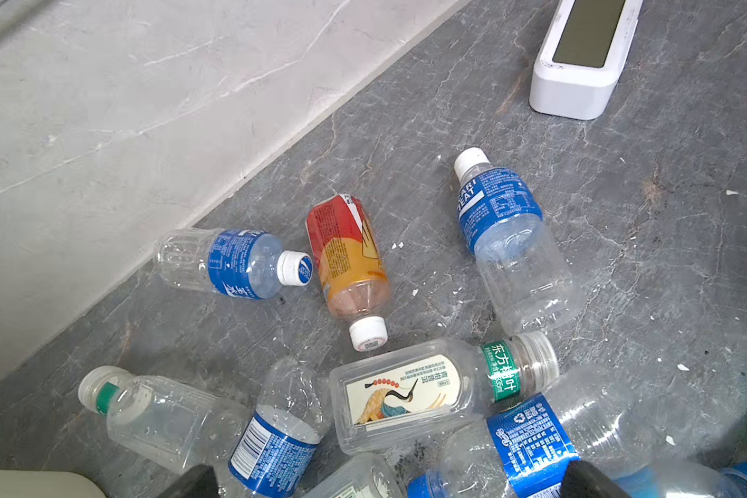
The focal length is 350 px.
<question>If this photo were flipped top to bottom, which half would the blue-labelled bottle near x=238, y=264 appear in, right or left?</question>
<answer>Left</answer>
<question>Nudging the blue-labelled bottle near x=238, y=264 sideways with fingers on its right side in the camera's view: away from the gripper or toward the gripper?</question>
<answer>Away from the gripper</answer>
